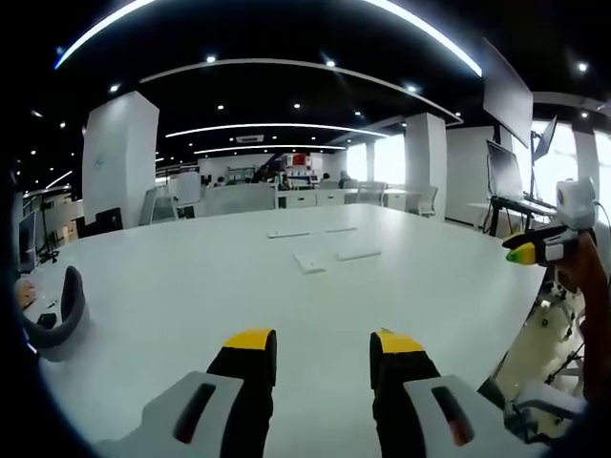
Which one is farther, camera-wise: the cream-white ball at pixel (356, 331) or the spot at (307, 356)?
Cream-white ball not visible.
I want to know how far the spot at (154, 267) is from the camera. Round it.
37 cm.
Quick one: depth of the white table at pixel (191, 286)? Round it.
30 cm.
